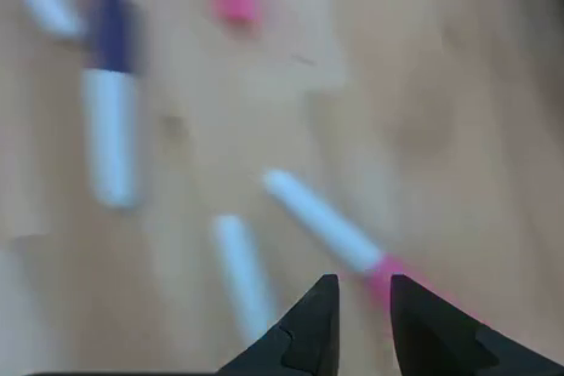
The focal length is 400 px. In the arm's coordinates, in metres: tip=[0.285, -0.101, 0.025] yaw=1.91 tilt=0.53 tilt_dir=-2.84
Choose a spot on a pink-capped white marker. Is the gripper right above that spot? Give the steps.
Pink-capped white marker: pixel (331, 231)
Where the gripper would land: (352, 287)
Error right in the image ≈ -0.008 m
Error up in the image ≈ 0.020 m
Image right, in the arm's axes = (cos(yaw), sin(yaw)) = (cos(1.91), sin(1.91)) = (-0.333, 0.943)
Image up, in the arm's axes = (-sin(yaw), cos(yaw)) = (-0.943, -0.333)
Move = error right × image right + error up × image up = -0.008 × (-0.333, 0.943) + 0.020 × (-0.943, -0.333) = (-0.016, -0.014) m
Goal = tip + move = (0.285, -0.101) + (-0.016, -0.014) = (0.269, -0.115) m
Distance to move = √((-0.016)² + (-0.014)²) = 0.021 m
Lined up (within 0.02 m)? 0.021 ≥ 0.02, so no
